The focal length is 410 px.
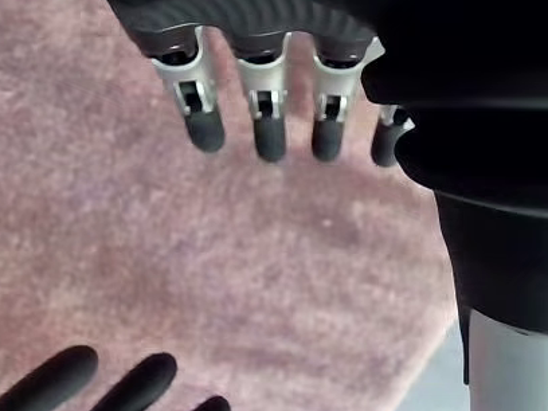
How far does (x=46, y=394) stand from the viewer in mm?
134

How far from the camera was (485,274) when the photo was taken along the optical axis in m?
0.061

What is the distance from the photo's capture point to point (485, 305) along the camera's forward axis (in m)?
0.064

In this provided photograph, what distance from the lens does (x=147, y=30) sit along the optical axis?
0.098 metres

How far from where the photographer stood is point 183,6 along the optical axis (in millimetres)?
87

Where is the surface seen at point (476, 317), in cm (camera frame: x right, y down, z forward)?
(3.6, 2.0, 6.8)

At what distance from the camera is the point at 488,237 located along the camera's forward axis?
5.8 centimetres

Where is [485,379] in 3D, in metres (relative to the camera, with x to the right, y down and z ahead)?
(0.038, 0.032, 0.069)

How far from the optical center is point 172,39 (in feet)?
0.341

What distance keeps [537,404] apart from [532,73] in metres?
0.054

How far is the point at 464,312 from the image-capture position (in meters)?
0.072

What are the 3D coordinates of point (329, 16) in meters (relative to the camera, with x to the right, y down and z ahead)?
(0.011, -0.036, 0.081)

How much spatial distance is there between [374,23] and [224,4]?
3.4 centimetres

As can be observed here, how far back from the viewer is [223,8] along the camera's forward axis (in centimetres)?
8.4

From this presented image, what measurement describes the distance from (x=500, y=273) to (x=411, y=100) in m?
0.029
